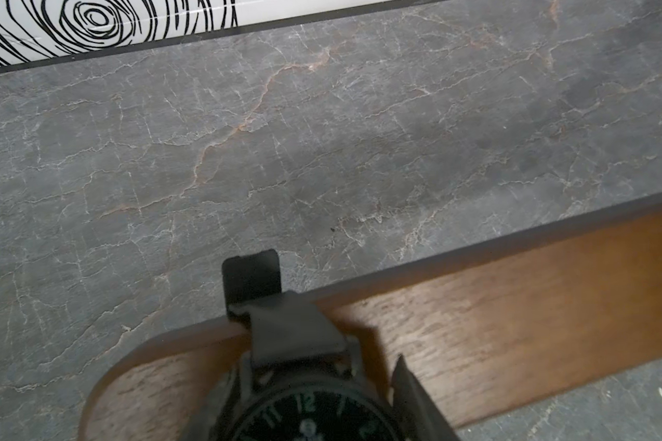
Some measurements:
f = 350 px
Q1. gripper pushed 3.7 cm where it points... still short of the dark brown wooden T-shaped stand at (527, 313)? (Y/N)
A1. N.

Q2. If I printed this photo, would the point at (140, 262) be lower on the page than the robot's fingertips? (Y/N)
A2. N.

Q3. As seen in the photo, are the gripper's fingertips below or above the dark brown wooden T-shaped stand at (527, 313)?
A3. Below.

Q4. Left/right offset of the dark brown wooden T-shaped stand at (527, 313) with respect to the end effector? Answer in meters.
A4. Right: 0.066 m.

